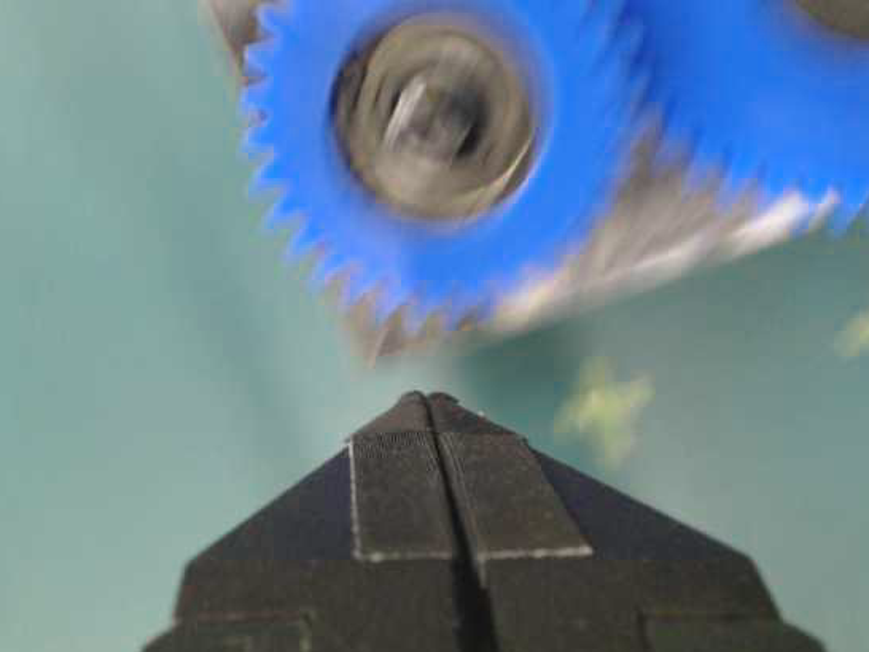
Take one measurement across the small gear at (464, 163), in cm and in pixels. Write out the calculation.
Actual size ~ 5.8 cm
Endpoints: (261, 163), (621, 163)
Apparent size = 621 - 261 = 360 px
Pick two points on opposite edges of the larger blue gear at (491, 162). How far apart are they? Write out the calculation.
Actual size ~ 5.7 cm
Endpoints: (263, 162), (619, 162)
Apparent size = 619 - 263 = 356 px
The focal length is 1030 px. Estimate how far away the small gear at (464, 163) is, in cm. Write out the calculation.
Distance = focal length * actual size / apparent size = 1030 * 5.8 / 360 = 16.6 cm
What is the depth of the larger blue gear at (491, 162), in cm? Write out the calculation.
Distance = focal length * actual size / apparent size = 1030 * 5.7 / 356 = 16.5 cm
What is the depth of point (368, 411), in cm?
26.6
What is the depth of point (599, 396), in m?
0.255
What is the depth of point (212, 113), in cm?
24.1
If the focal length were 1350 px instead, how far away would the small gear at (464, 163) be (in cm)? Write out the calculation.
Distance = focal length * actual size / apparent size = 1350 * 5.8 / 360 = 21.8 cm
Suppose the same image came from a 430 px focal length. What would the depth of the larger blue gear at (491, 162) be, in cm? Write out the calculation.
Distance = focal length * actual size / apparent size = 430 * 5.7 / 356 = 6.9 cm
